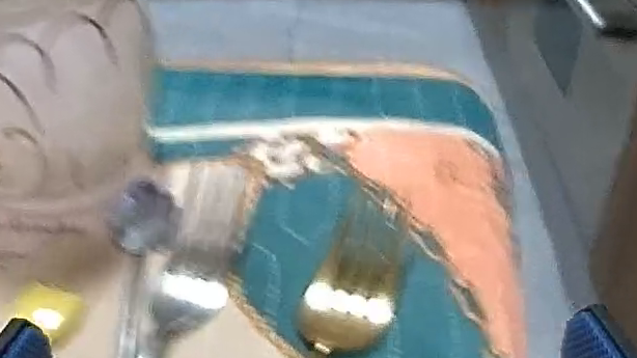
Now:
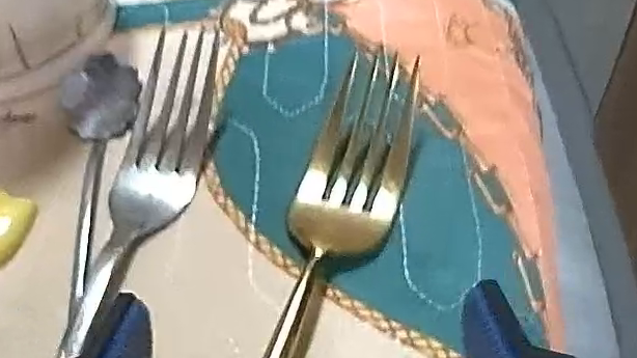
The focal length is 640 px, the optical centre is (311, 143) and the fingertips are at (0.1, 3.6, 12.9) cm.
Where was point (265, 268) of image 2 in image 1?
out of view
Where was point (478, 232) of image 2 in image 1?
[455, 335]
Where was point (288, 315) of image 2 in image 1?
out of view
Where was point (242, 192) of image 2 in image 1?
[261, 301]
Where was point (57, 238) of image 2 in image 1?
[102, 329]
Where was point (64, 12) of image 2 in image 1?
[115, 144]
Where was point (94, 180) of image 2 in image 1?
[134, 284]
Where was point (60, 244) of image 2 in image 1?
[104, 334]
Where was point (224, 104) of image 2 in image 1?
[248, 229]
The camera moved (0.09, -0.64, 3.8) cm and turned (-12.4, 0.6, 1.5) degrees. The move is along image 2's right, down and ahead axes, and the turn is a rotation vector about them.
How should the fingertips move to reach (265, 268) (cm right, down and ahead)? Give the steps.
Same point in image 1: out of view, so can't triangulate
Estimated depth ≈ 15.4 cm
Right of the camera = (x - centre x) × depth / focal length = (265 - 311) × 15.4 / 640 = -1.1 cm
Down from the camera = (y - centre y) × depth / focal length = (268 - 143) × 15.4 / 640 = 3.0 cm
Offset = (right, down, depth) - fingertips = (-1.1, 3.0, 15.4) - (0.1, 3.6, 12.9) = (-1.2, -0.6, 2.5) cm
Between the fingers? no
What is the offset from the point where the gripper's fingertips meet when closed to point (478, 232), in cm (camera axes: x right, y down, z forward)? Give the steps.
Same point in image 1: (455, 335)
Lens distortion: too large to triangulate
Estimated depth ≈ 15.8 cm
Right of the camera ≈ 4.3 cm
Down from the camera ≈ 2.3 cm
Offset = (right, down, depth) - fingertips = (4.3, 2.3, 15.8) - (0.1, 3.6, 12.9) = (4.2, -1.3, 2.9) cm
Between the fingers? no
